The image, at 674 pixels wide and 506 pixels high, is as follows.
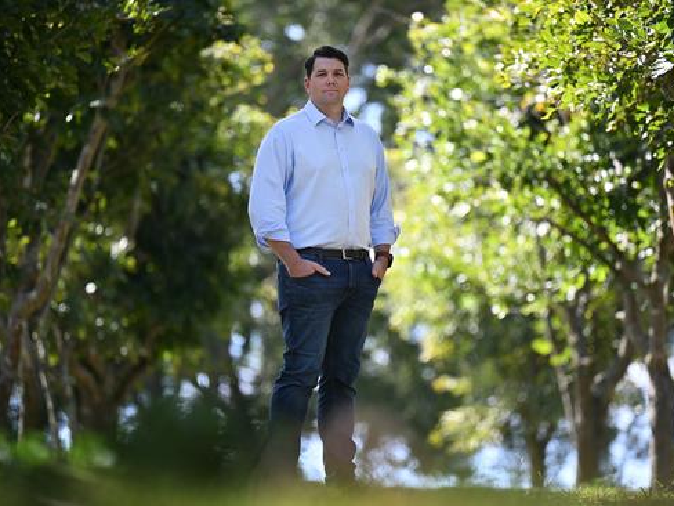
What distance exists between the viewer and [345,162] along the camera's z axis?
14618mm

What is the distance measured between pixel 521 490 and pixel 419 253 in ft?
93.7

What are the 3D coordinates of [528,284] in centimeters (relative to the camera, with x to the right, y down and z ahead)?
(229, 37, 3569)

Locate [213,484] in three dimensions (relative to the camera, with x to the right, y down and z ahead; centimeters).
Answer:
(-38, 71, 919)

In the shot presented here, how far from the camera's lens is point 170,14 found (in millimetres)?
25178

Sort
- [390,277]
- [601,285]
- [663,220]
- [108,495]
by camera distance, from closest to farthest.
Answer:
[108,495] → [663,220] → [601,285] → [390,277]

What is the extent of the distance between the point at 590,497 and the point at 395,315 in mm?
38211

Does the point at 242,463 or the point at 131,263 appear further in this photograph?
the point at 131,263

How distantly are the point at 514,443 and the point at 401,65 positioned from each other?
8925 mm

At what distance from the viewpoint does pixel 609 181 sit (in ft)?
87.2

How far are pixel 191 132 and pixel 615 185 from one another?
1025 centimetres

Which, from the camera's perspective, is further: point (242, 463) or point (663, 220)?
point (663, 220)

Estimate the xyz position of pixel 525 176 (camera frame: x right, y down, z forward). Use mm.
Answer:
(1801, -732, 28446)

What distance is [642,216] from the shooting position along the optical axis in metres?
25.7

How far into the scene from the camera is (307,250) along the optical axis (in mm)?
14246

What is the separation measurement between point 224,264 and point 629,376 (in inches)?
592

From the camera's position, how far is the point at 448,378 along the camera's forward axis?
205ft

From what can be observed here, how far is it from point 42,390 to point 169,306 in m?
4.51

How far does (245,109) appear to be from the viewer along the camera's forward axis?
47.5m

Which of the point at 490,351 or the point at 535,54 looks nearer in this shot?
the point at 535,54

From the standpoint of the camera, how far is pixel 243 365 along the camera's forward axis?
71.0 metres

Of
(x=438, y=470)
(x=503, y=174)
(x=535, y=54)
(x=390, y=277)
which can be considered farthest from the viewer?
(x=390, y=277)

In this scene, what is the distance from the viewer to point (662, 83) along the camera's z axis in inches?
709
